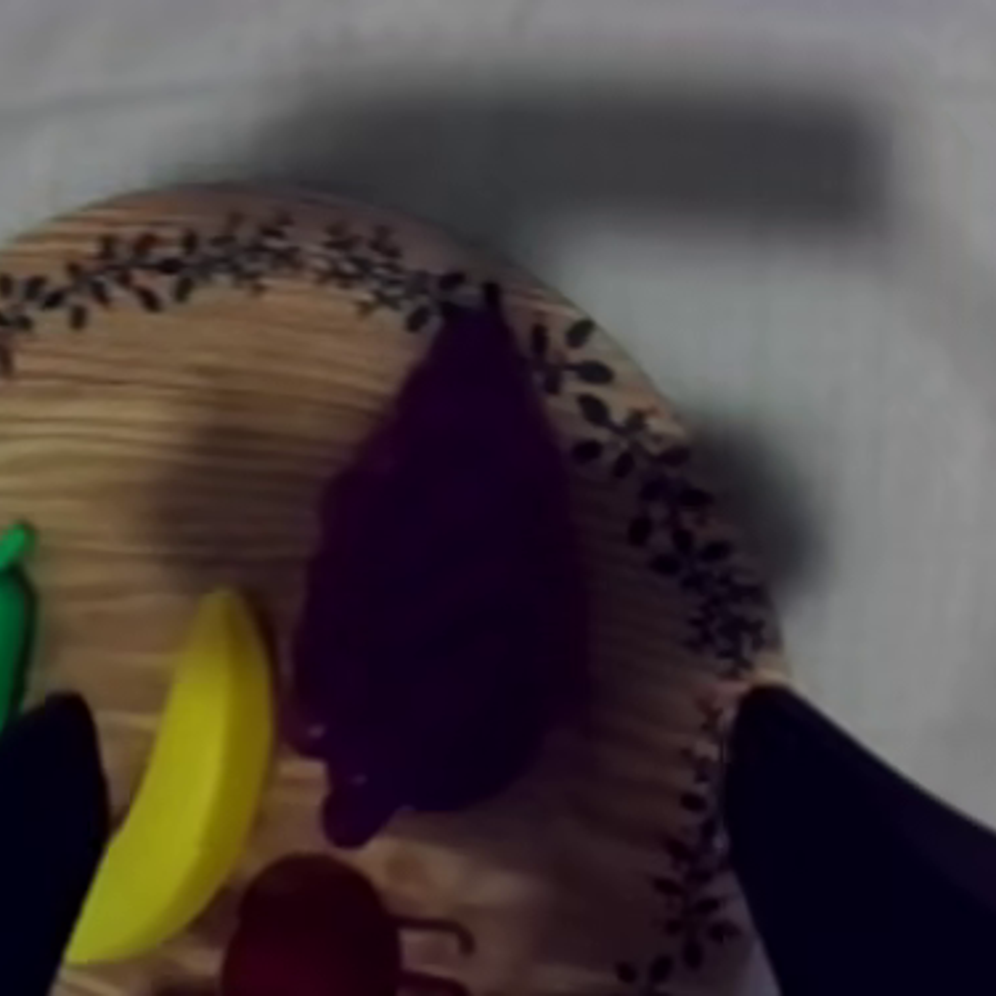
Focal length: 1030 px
The grapes has a width of 6 cm.
The overall length of the grapes works out to 10 cm.
From the viewpoint of this photo, the grapes is 21 cm away.
